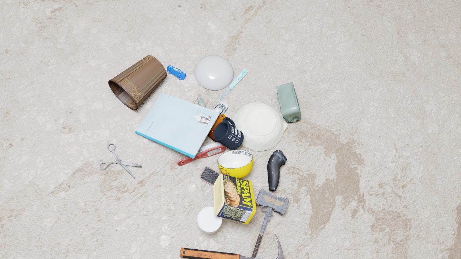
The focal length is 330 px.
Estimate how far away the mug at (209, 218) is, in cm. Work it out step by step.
Edge pixels: (209, 206), (209, 234)
Physical span ≈ 8.5 cm
Span in pixels = 234 − 206 = 28 px
Distance from the camera = focal length × physical span / span in pixels = 330 × 8.5 / 28 = 100.2 cm
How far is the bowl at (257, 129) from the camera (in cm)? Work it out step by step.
Edge pixels: (235, 123), (287, 123)
Physical span ≈ 18.5 cm
Span in pixels = 287 − 235 = 52 px
Distance from the camera = focal length × physical span / span in pixels = 330 × 18.5 / 52 = 117.4 cm
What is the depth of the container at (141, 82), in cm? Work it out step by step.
Edge pixels: (118, 98), (157, 59)
Physical span ≈ 19.5 cm
Span in pixels = √((157 − 118)² + (98 − 59)²) = 55 px
Distance from the camera = focal length × physical span / span in pixels = 330 × 19.5 / 55 = 117.0 cm
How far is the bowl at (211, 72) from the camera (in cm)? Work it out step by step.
Edge pixels: (194, 73), (233, 73)
Physical span ≈ 14.8 cm
Span in pixels = 233 − 194 = 39 px
Distance from the camera = focal length × physical span / span in pixels = 330 × 14.8 / 39 = 125.2 cm
